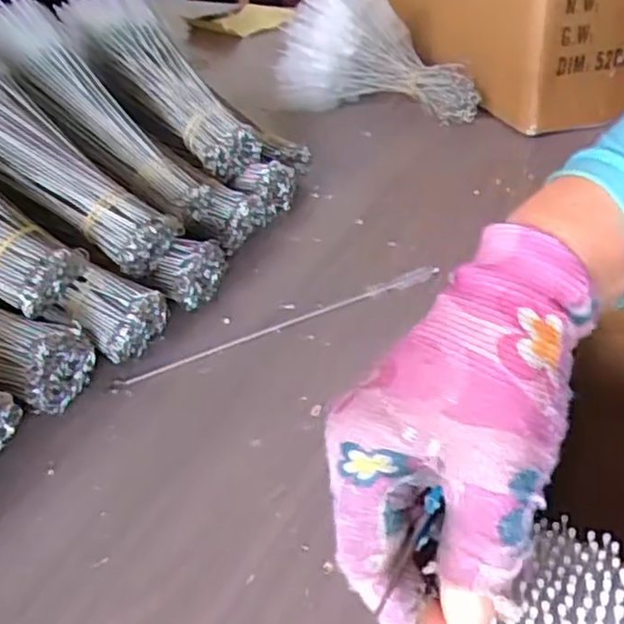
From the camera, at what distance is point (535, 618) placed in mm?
251

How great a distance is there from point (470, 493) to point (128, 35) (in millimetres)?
546

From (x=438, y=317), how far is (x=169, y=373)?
23.1 cm

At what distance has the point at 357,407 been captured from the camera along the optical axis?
0.772 feet

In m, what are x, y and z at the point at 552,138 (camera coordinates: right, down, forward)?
(0.239, -0.172, 0.698)

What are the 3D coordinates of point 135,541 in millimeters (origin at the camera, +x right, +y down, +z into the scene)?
(-83, 108, 335)

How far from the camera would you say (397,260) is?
1.724ft

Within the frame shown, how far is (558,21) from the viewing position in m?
0.642

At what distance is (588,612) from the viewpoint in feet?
0.818

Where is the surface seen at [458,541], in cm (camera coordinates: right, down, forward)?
(4.6, 7.2, 22.5)

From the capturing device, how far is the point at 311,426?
389 mm

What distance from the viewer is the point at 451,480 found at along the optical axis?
0.735ft

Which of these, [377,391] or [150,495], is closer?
[377,391]

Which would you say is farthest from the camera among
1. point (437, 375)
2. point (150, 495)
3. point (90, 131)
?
point (90, 131)

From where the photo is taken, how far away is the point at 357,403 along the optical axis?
236mm

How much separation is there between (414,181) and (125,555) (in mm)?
426

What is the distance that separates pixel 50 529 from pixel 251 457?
103mm

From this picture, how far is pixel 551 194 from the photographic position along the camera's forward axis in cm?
25.1

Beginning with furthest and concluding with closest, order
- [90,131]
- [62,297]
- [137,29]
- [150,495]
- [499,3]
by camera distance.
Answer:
[499,3]
[137,29]
[90,131]
[62,297]
[150,495]

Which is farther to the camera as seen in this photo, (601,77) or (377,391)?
(601,77)

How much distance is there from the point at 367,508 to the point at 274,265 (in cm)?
32.2

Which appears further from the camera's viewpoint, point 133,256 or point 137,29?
point 137,29

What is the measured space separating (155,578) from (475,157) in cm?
49.8
